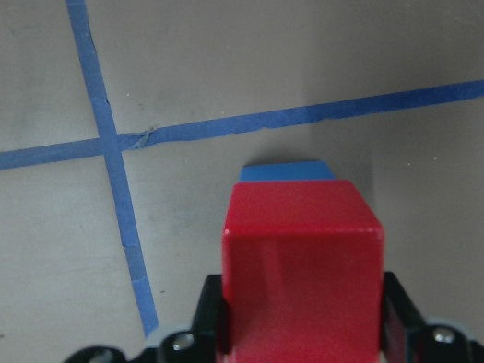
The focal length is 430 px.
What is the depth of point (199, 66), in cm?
23.1
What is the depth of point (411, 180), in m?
0.247
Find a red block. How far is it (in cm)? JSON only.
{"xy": [303, 240], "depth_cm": 12.9}
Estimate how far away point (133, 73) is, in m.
0.231
